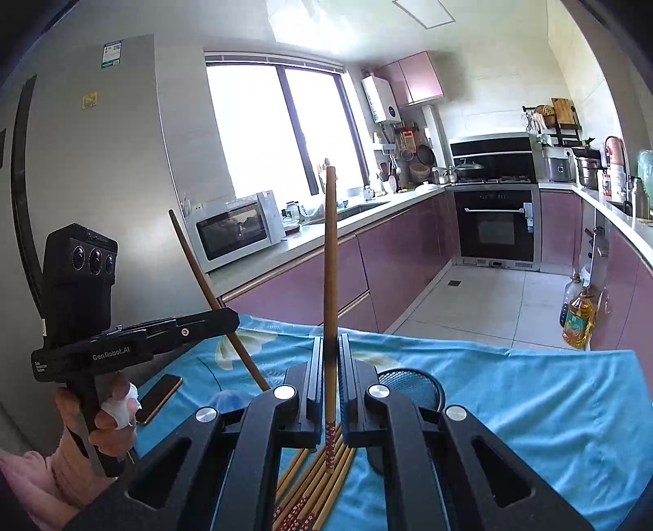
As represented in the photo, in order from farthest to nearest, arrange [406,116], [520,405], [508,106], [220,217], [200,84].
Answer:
[406,116] > [508,106] > [200,84] > [220,217] > [520,405]

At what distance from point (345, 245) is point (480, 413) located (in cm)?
101.6

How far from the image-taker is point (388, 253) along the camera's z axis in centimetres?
147.4

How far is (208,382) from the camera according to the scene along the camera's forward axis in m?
0.44

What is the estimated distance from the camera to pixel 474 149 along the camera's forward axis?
1979 millimetres

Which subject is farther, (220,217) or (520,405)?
(220,217)

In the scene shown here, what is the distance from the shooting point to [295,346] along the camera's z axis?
1.626 ft

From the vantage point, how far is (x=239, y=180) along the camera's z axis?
4.799ft

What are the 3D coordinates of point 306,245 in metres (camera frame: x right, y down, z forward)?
(-0.088, -0.156, 1.038)

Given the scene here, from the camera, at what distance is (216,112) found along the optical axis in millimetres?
1246

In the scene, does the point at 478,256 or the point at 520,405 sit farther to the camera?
the point at 478,256

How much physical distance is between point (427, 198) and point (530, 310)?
1184 millimetres

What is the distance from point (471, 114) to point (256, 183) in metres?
2.32

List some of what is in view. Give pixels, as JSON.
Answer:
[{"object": "mesh holder", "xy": [412, 384]}]

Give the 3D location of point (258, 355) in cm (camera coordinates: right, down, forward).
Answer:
(-14.6, 15.3, 50.0)

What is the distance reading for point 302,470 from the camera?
24.1 cm

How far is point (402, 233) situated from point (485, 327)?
84.0cm

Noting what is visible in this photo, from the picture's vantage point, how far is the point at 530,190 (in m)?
1.45
